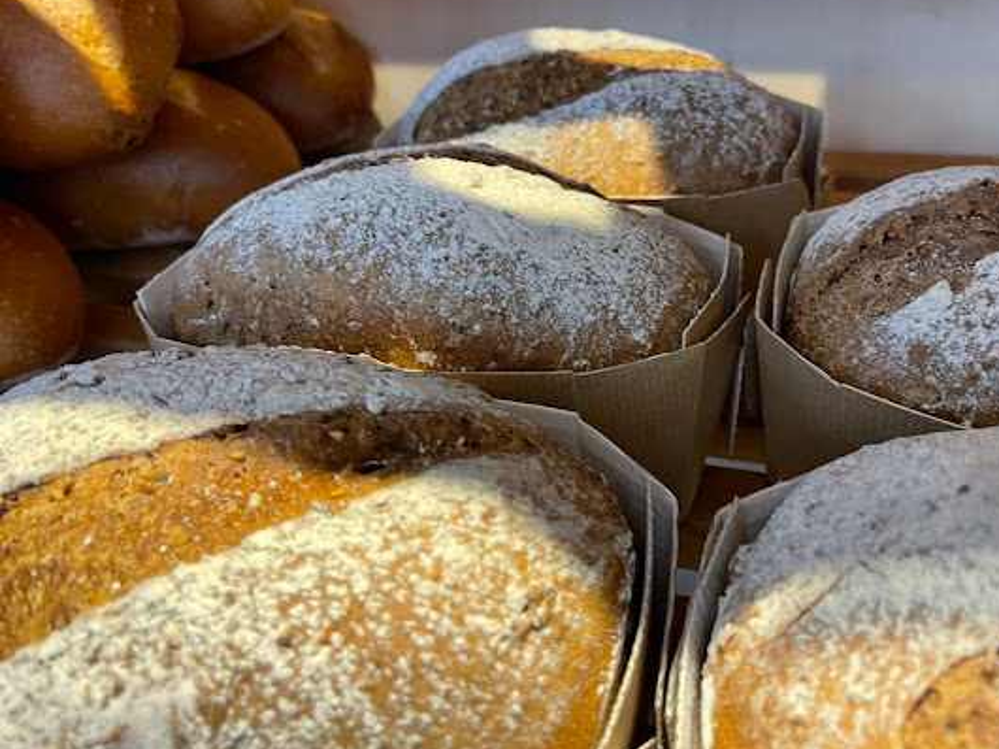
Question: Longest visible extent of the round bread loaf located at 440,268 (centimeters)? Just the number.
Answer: 16.5

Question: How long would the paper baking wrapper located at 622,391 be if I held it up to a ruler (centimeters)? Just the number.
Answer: 18.5

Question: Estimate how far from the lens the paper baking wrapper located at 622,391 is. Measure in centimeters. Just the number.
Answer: 42.2

